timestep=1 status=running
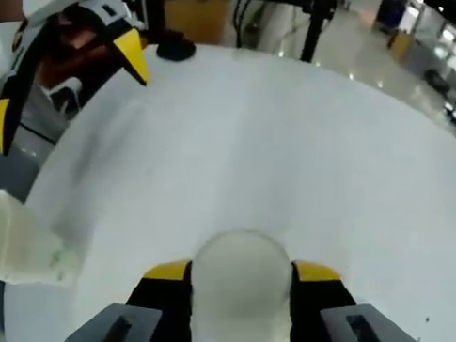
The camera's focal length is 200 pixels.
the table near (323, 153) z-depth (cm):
23.7
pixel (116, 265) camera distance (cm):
15.8
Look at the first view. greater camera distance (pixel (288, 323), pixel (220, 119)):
pixel (220, 119)
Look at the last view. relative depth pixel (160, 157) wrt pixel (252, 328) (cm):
9.1
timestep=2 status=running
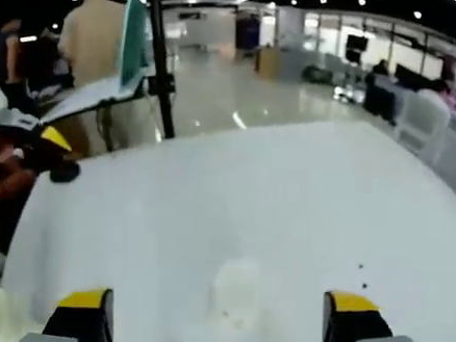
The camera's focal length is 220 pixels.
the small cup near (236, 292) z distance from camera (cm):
18.2
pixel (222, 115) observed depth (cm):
299.4
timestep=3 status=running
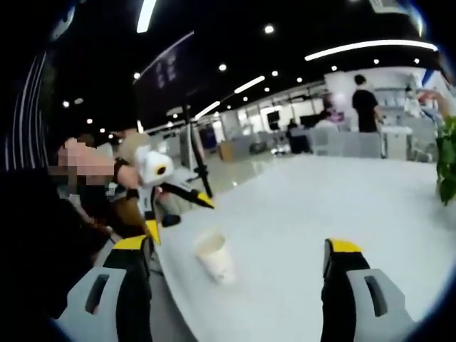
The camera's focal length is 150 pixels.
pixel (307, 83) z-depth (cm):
436.4
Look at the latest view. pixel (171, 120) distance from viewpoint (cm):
532.2
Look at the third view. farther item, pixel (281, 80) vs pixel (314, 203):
pixel (281, 80)
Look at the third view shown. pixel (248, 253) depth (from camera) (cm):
35.8
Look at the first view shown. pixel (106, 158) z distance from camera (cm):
22.3
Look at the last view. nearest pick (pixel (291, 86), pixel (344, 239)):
pixel (344, 239)
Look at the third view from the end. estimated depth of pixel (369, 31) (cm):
315.1
